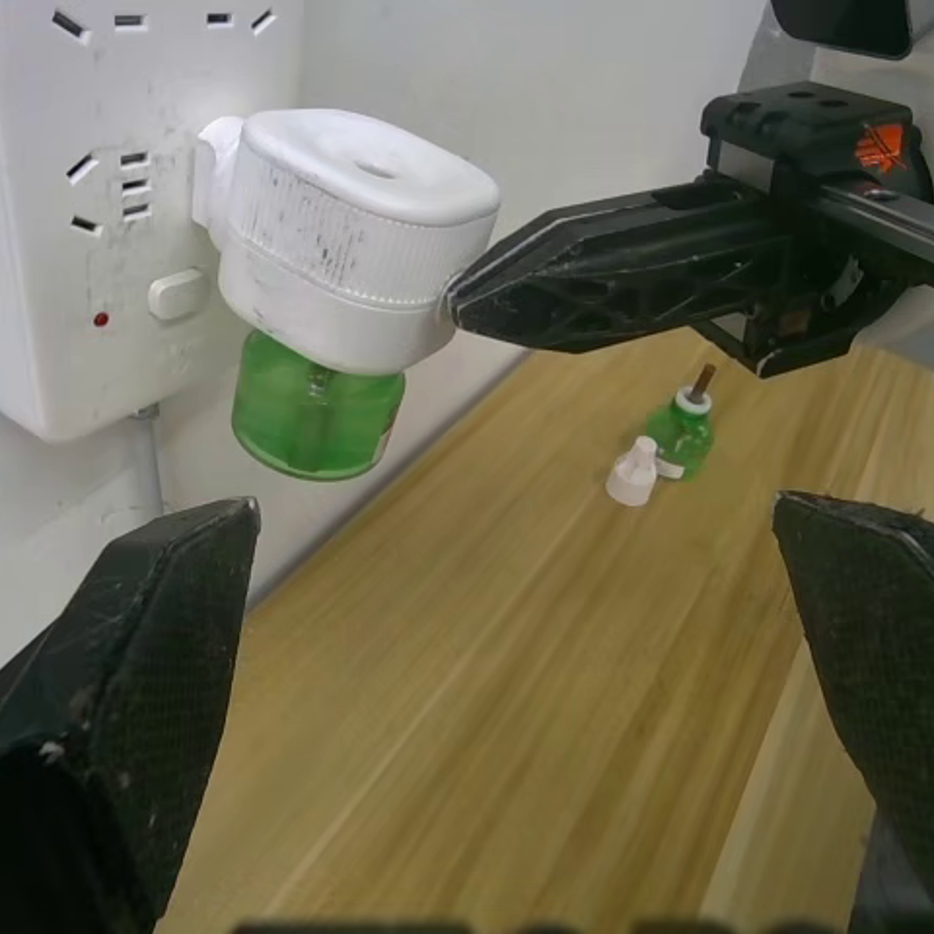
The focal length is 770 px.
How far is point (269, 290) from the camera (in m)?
0.16
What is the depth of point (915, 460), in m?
0.53
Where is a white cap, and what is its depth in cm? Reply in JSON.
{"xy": [633, 471], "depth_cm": 45.2}
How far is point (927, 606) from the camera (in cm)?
7.2
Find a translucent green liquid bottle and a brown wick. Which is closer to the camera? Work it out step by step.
Translucent green liquid bottle: pixel (316, 403), depth ≈ 17.8 cm
Brown wick: pixel (705, 378), depth ≈ 44.8 cm
Compare the depths: 17.8 < 44.8
Closer: translucent green liquid bottle
